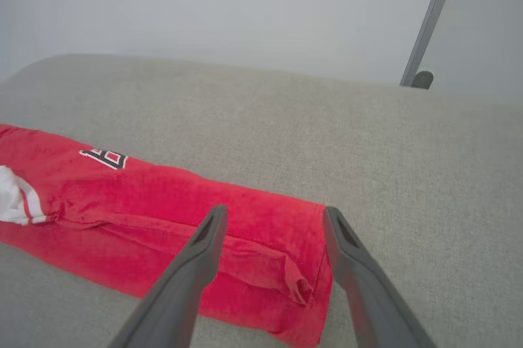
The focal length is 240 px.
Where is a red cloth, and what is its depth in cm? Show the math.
Pixel: (126, 206)
Opposite edges: (132, 295), (172, 167)
Size in the image = √((172 − 132)² + (295 − 167)²) = 134 px
Actual size ≈ 11.8 cm
Depth = focal length × actual size / size in the image = 240 × 11.8 / 134 = 21.1 cm
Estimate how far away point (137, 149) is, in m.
0.30
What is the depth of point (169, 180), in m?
0.24
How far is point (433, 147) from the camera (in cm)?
28.7
